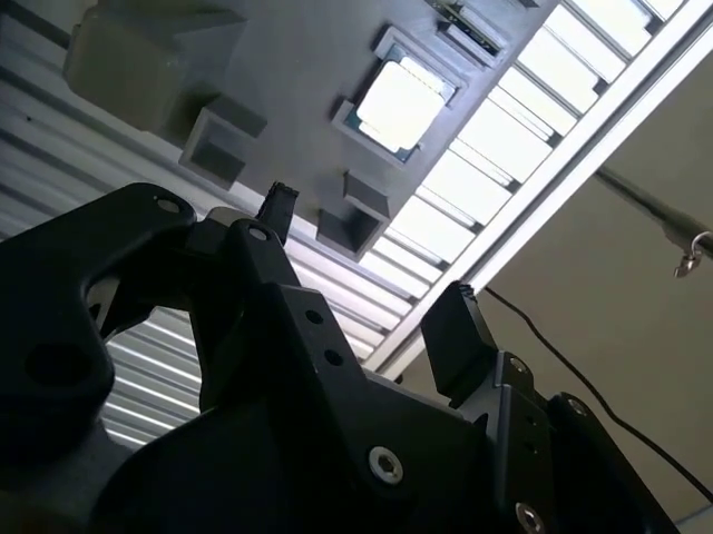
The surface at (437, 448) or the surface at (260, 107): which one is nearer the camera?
It's the surface at (437, 448).
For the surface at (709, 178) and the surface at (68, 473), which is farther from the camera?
The surface at (709, 178).
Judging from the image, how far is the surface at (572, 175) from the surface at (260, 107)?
216 millimeters
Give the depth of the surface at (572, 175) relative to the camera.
It's 306 millimeters away.
